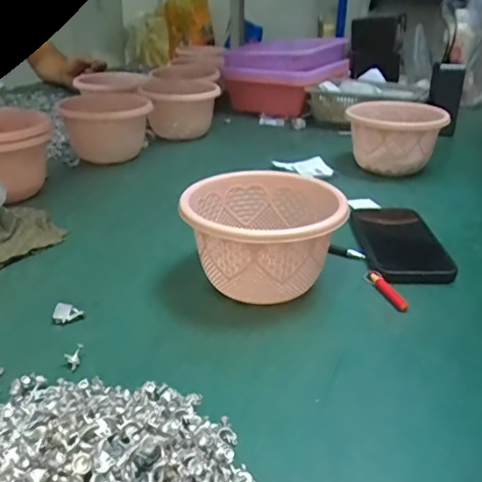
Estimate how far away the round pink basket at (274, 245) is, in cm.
46.9
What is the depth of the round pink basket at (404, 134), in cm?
79.3
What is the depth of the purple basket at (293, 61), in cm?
110.9
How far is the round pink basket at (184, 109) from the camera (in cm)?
94.7
